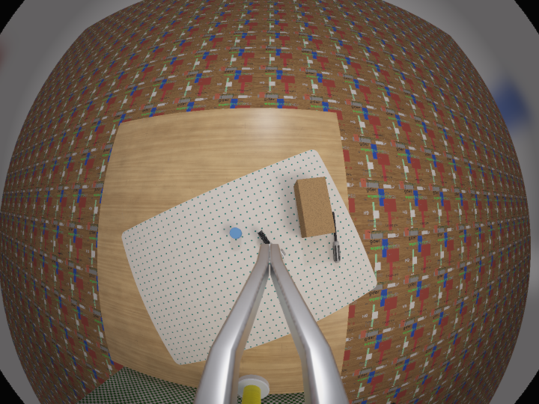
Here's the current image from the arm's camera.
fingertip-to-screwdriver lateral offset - 15.7 cm right
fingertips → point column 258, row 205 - 34.0 cm
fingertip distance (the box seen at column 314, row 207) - 29.8 cm
